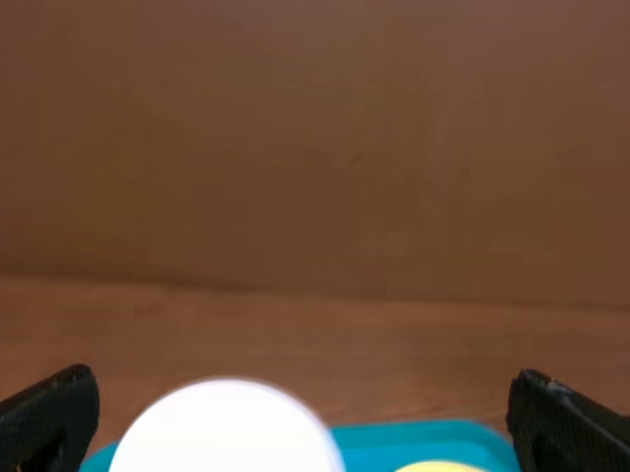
Operator: Camera-to-plain brown wall at pixel x=302, y=131 range? Round it. Write numbers in words.
Robot: Fifty-nine centimetres
Operator: Depth to the spot at x=179, y=54, please. Round it. Write numbers in words.
Robot: Fifty-two centimetres
Operator: At what distance from the camera does the spot at x=469, y=74 appear? Round it. Write numbers in words.
Robot: Fifty-nine centimetres
Operator: Give me the range from the camera to the spot at x=15, y=176. Round it. Write numbers in words.
Robot: Fifty-five centimetres
